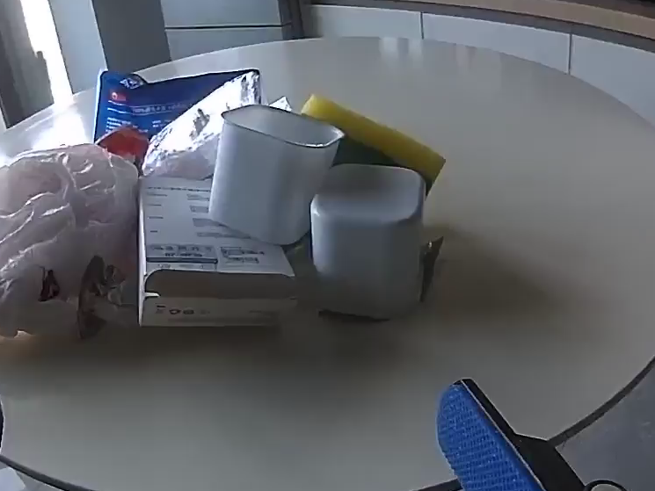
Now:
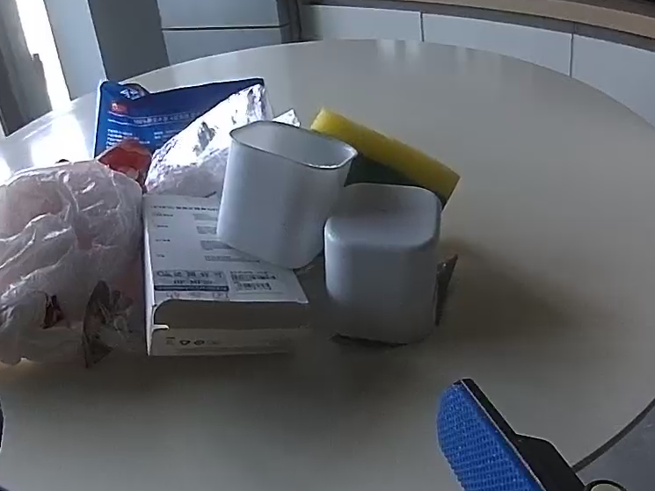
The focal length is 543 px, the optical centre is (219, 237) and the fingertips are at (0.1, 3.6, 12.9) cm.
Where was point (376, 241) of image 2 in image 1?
[359, 216]
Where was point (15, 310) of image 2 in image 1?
[13, 283]
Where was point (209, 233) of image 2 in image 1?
[201, 211]
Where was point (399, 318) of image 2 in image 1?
[384, 292]
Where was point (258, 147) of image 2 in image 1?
[248, 127]
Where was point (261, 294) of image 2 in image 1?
[249, 267]
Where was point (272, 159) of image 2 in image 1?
[262, 139]
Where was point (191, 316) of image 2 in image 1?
[181, 286]
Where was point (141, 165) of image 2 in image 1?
[138, 150]
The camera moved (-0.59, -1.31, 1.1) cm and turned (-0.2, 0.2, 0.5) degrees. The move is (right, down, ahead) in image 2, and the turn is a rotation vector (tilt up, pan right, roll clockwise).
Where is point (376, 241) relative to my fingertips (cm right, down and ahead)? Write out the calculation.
Same point in image 1: (359, 216)
Lens distortion: small
Without the rotation = (359, 216) rotated by (0.2, -0.2, -0.5) degrees = (357, 213)
Disparity in y = 213 - 241 = -28 px
Pixels from centre = 213 - 237 = -24 px
Depth = (focal length * move down - pixels from centre * move ahead) / disparity = (543 * (-1.31) - (-24) * 1.1) / (-28) = (-711.33 - (-26.4)) / (-28) = -684.93 / (-28) = 24.5 cm
Right of the camera ≈ 7.3 cm
Down from the camera ≈ 0.2 cm
From the fingertips = (right, down, depth) - fingertips = (7.3, 0.2, 24.5) - (0.1, 3.6, 12.9) = (7.2, -3.4, 11.6) cm
Between the fingers? no
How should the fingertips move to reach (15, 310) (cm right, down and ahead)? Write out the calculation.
Same point in image 1: (13, 283)
Lens distortion: small
Without the rotation = (13, 283) rotated by (0.2, -0.2, -0.5) degrees = (11, 283)
Disparity in y = 283 - 310 = -27 px
Pixels from centre = 283 - 237 = 46 px
Depth = (focal length * move down - pixels from centre * move ahead) / disparity = (543 * (-1.31) - 46 * 1.1) / (-27) = (-711.33 - 50.6) / (-27) = -761.93 / (-27) = 28.2 cm
Right of the camera ≈ -11.3 cm
Down from the camera ≈ 4.0 cm
From the fingertips = (right, down, depth) - fingertips = (-11.3, 4.0, 28.2) - (0.1, 3.6, 12.9) = (-11.4, 0.4, 15.3) cm
Between the fingers? no
